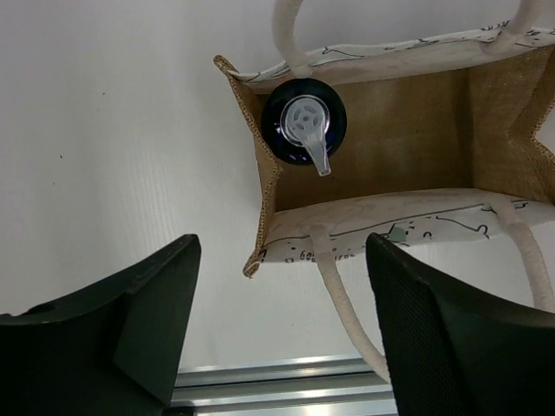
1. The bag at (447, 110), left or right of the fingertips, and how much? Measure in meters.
0.161 m to the right.
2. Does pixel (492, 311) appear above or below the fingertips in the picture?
Below.
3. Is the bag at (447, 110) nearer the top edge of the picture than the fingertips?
Yes.
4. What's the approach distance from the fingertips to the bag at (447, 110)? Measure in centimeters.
20.6 cm.
